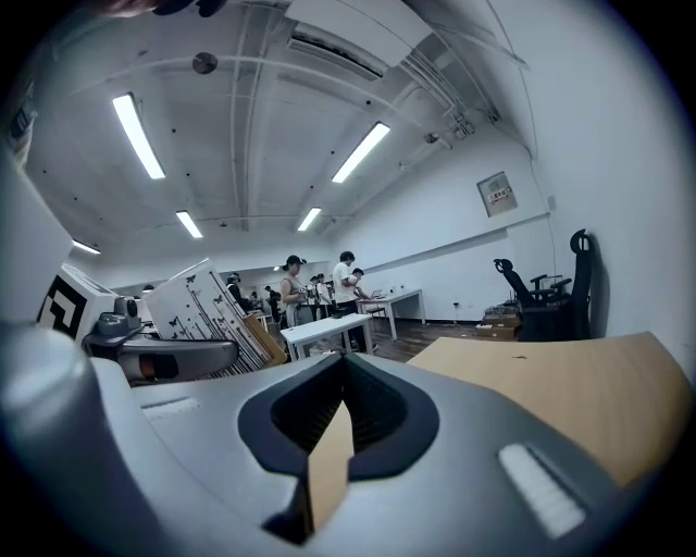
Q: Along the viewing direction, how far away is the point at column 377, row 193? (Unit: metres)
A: 3.53 meters
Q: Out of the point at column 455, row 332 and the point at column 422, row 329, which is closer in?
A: the point at column 455, row 332
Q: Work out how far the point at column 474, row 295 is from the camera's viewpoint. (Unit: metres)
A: 2.22 meters
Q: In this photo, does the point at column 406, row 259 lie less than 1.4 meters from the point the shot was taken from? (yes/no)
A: no
